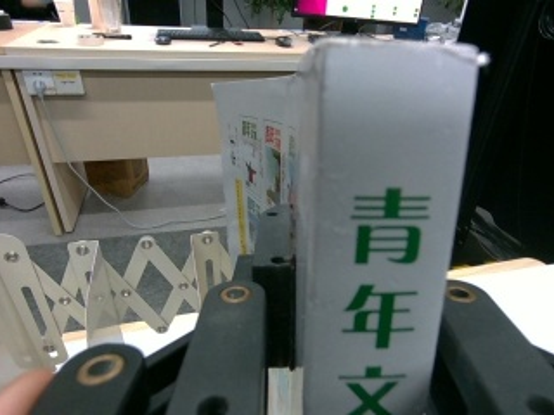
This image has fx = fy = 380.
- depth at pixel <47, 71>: 1.26 meters
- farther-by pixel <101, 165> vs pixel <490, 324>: 1.72 meters
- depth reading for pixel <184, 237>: 1.64 meters
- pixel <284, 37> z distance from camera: 1.57 meters
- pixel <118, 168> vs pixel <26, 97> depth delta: 0.52 meters
